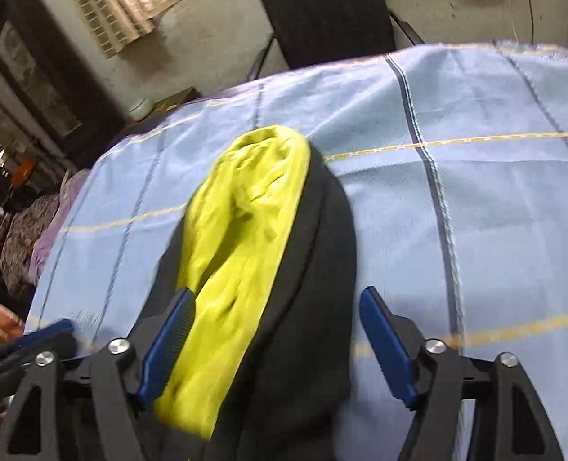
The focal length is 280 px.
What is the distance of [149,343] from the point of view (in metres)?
0.08

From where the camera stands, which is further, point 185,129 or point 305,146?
point 185,129

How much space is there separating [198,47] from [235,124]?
3.246 feet

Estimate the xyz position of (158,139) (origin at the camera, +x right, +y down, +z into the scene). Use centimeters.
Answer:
(-18.8, -13.6, 36.8)

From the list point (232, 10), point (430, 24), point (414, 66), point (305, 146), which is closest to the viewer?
point (305, 146)

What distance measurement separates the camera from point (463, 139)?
0.613 feet

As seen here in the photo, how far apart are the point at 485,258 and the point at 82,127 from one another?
5.693 ft

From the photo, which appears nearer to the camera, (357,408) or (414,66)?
(357,408)

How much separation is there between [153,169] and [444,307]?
0.35 meters

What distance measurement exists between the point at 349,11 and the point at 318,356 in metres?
1.01

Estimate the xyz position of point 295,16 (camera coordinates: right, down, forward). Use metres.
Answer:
(0.047, -0.753, 0.760)

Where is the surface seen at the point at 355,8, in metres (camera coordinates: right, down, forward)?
(0.251, -0.747, 0.689)

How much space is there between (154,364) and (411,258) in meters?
0.15

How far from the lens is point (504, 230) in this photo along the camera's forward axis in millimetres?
144

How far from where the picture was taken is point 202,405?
0.447 feet

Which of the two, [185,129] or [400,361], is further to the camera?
[185,129]

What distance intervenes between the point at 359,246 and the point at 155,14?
4.150ft

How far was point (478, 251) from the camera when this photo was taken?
0.15 m

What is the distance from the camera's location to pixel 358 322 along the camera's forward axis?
6.16 inches

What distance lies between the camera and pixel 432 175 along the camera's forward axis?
0.605 feet

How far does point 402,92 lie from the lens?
0.731 ft

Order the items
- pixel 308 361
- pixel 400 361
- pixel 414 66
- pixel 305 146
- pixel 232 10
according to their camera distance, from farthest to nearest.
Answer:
pixel 232 10 > pixel 414 66 > pixel 305 146 > pixel 308 361 > pixel 400 361

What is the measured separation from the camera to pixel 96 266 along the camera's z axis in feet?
0.93
